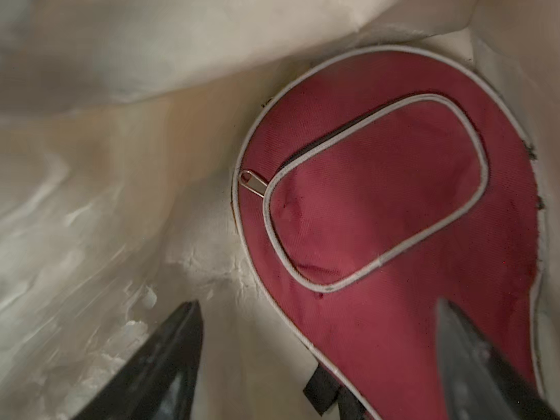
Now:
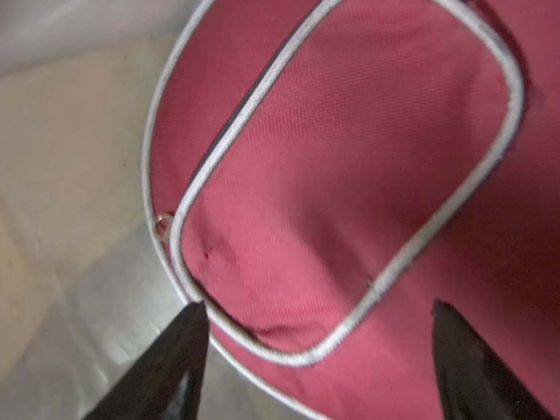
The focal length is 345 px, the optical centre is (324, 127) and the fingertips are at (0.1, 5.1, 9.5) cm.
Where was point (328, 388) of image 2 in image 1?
[323, 313]
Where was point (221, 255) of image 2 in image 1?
[292, 209]
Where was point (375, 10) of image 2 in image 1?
[433, 114]
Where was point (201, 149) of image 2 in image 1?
[300, 142]
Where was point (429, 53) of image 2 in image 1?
[450, 146]
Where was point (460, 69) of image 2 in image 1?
[461, 160]
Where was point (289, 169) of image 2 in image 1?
[353, 176]
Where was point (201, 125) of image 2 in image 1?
[305, 128]
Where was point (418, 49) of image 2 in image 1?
[446, 142]
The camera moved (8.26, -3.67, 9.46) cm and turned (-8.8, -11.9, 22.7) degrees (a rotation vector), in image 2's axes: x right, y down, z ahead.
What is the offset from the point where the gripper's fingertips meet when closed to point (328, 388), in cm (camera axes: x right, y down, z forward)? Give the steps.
Match in image 1: (323, 313)
Lens distortion: small
Without the rotation = (323, 313) rotated by (8.8, 11.9, -22.7) degrees = (452, 229)
Shift in y = 229 - 388 = -159 px
Pixels from centre = 229 - 127 = 102 px
Depth = (focal length * move down - pixels from centre * move ahead) / shift = (345 * (-3.67) - 102 * 9.46) / (-159) = (-1266.15 - 964.92) / (-159) = -2231.07 / (-159) = 14.0 cm
Right of the camera: about 0.2 cm
Down from the camera: about 9.9 cm
Offset = (right, down, depth) - fingertips = (0.2, 9.9, 14.0) - (0.1, 5.1, 9.5) = (0.1, 4.8, 4.5) cm
Would closing now pinch that exact spot? no
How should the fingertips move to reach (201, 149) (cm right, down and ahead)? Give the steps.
Match in image 1: (300, 142)
Lens distortion: small
Without the rotation = (300, 142) rotated by (8.8, 11.9, -22.7) degrees = (368, 84)
Shift in x = 368 - 201 = 167 px
Pixels from centre = 368 - 324 = 44 px
Depth = (focal length * move right - pixels from centre * move ahead) / shift = (345 * 8.26 - 44 * 9.46) / 167 = (2849.7 - 416.24) / 167 = 2433.46 / 167 = 14.6 cm
Right of the camera = (x - centre x) * depth / focal length = (201 - 324) * 14.6 / 345 = -5.2 cm
Down from the camera = (y - centre y) * depth / focal length = (149 - 127) * 14.6 / 345 = 0.9 cm
Offset = (right, down, depth) - fingertips = (-5.2, 0.9, 14.6) - (0.1, 5.1, 9.5) = (-5.3, -4.2, 5.1) cm
Would closing now pinch that exact spot? no
